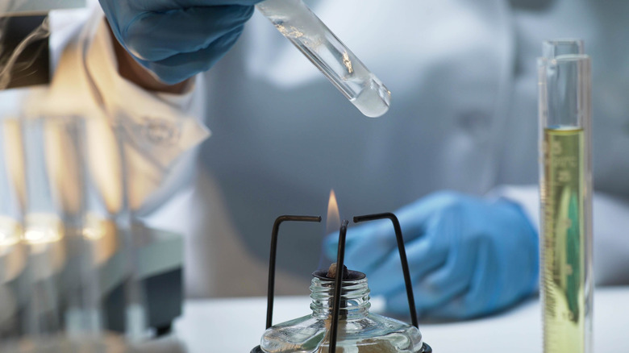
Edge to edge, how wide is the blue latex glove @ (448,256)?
3.7 in
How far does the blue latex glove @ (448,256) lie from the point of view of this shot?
30.7 in
